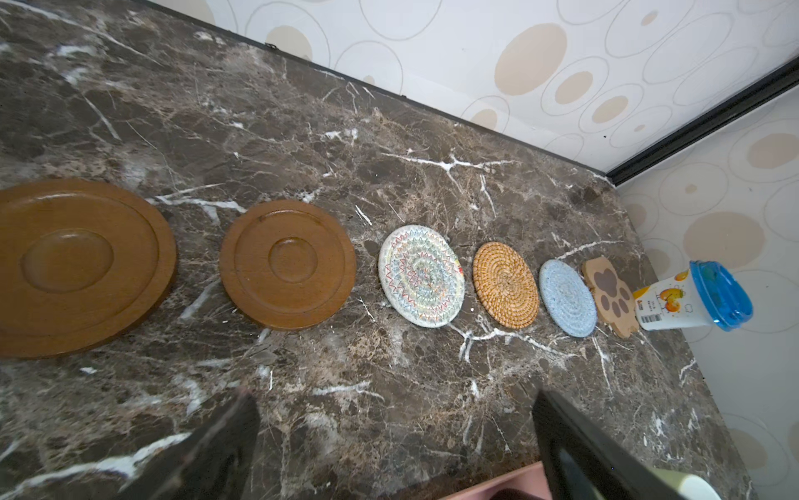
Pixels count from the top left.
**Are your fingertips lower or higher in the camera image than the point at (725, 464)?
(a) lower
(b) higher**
b

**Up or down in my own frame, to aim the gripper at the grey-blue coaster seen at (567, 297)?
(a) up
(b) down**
b

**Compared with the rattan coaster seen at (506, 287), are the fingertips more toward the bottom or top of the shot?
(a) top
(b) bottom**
b

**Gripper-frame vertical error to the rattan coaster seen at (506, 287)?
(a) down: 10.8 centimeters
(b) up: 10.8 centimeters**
a

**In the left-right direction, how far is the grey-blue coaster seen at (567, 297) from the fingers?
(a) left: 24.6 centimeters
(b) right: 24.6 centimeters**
b

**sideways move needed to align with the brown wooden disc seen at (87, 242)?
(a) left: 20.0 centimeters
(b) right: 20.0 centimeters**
a

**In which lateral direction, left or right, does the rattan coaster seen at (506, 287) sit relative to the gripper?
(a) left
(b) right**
b

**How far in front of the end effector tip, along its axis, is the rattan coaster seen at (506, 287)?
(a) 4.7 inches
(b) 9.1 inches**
b

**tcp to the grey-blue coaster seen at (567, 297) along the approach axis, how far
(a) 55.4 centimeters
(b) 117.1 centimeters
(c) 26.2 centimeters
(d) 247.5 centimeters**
c

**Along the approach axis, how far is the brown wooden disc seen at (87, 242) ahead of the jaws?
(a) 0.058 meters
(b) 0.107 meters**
b

